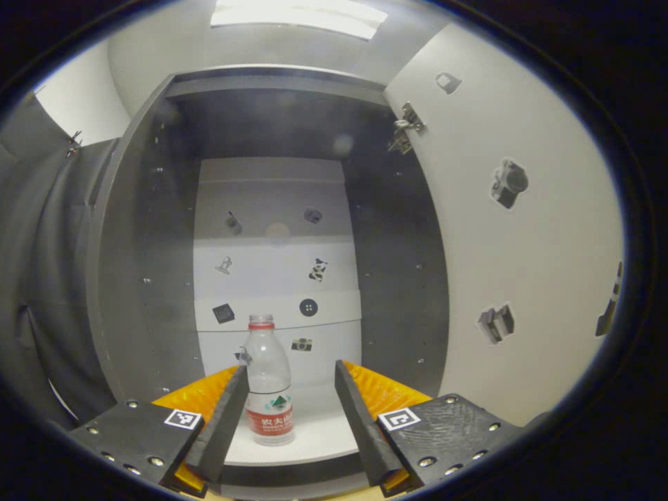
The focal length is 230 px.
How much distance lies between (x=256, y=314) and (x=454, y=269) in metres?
0.38

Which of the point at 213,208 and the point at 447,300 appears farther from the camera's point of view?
the point at 213,208

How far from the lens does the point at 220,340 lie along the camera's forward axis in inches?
15.26

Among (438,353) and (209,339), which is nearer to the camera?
(438,353)

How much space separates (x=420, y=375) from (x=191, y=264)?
1.605 feet

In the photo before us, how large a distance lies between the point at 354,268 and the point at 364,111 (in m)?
0.38

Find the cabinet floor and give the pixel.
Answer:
(321, 435)

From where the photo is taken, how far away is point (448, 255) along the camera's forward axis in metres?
0.25

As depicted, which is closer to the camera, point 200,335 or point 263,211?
point 200,335

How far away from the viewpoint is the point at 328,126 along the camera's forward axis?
384mm

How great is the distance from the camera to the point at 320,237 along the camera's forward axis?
514 millimetres

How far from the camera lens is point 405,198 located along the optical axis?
339 millimetres

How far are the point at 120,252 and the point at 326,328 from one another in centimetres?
42.6

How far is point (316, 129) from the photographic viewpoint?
39.4cm

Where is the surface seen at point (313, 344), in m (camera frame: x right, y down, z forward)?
(-0.038, 0.236, 0.449)

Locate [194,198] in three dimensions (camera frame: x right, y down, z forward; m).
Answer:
(-0.309, -0.137, 0.417)

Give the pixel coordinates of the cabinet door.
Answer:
(515, 264)

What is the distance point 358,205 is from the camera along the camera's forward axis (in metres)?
0.50

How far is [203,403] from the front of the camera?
0.07 meters

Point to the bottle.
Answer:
(269, 381)
